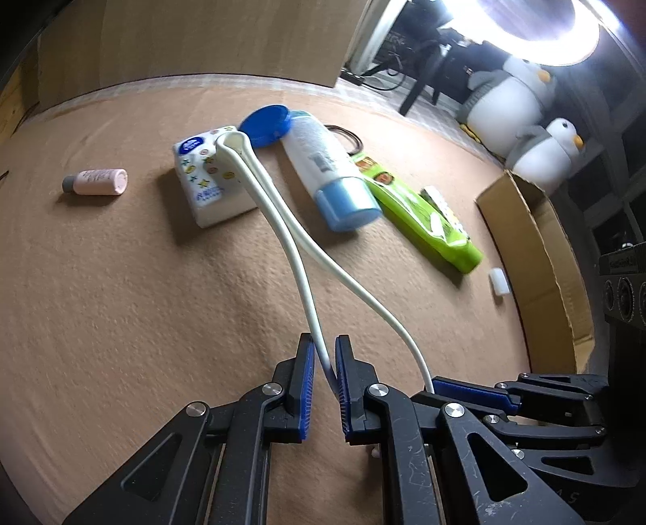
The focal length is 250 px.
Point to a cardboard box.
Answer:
(546, 242)

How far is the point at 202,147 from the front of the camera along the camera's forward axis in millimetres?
144

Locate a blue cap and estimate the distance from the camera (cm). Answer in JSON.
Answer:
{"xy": [348, 205], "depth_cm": 16.5}

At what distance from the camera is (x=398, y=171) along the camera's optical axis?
24.1 cm

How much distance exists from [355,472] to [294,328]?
104mm

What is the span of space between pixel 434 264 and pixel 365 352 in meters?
0.10

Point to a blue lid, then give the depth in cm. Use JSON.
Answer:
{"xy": [268, 126], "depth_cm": 18.2}

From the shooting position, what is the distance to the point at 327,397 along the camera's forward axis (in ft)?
0.45

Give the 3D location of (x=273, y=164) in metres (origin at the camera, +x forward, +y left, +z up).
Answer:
(0.194, 0.043, 0.093)

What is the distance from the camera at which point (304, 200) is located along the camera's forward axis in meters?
0.19

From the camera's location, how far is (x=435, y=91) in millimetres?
375

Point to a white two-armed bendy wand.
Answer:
(282,225)

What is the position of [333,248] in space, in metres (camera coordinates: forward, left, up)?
(0.179, -0.007, 0.019)

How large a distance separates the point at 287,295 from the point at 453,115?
55.4 cm

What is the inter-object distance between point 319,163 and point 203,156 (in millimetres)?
86

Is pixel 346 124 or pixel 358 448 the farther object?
pixel 346 124

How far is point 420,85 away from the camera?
0.28m

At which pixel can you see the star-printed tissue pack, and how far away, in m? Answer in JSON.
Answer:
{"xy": [210, 190], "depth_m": 0.137}

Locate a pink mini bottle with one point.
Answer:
(96, 182)

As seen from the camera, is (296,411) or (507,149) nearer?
(296,411)

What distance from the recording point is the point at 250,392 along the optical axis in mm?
76

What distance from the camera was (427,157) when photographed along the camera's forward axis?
27.6 cm

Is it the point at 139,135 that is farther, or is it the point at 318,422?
the point at 139,135
